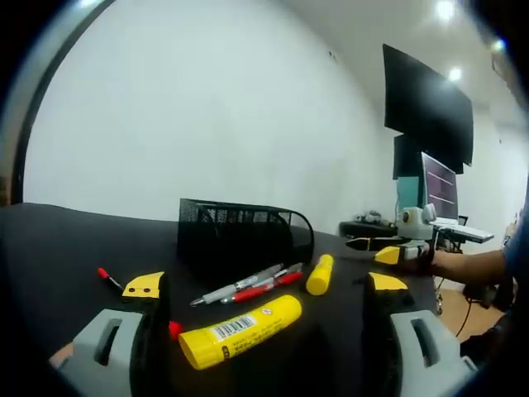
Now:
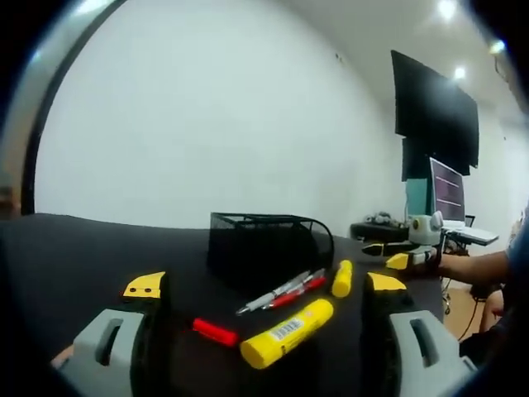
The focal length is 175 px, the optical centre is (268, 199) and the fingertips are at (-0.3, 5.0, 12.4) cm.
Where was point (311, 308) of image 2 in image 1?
[272, 304]
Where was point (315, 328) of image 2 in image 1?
[277, 328]
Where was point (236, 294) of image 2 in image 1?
[202, 286]
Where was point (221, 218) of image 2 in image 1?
[189, 204]
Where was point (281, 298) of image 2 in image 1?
[245, 291]
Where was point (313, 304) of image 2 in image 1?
[276, 301]
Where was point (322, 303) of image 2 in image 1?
[288, 299]
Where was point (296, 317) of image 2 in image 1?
[249, 314]
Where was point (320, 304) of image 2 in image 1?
[284, 301]
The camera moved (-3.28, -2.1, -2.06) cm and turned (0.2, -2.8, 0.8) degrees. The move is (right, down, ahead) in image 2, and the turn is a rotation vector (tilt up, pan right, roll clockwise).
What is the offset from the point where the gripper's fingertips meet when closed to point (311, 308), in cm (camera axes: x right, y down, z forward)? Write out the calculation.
In image 1: (272, 304)
Lens distortion: too large to triangulate
Depth ≈ 15.2 cm
Right of the camera ≈ 4.4 cm
Down from the camera ≈ 11.2 cm
Offset = (right, down, depth) - fingertips = (4.4, 11.2, 15.2) - (-0.3, 5.0, 12.4) = (4.7, 6.2, 2.8) cm
If I closed now, would that point be between the fingertips? no
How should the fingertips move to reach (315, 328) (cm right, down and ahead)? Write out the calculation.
In image 1: (277, 328)
Lens distortion: too large to triangulate
Depth ≈ 13.1 cm
Right of the camera ≈ 4.5 cm
Down from the camera ≈ 12.5 cm
Offset = (right, down, depth) - fingertips = (4.5, 12.5, 13.1) - (-0.3, 5.0, 12.4) = (4.8, 7.5, 0.7) cm
If I closed now, would that point be between the fingertips? no
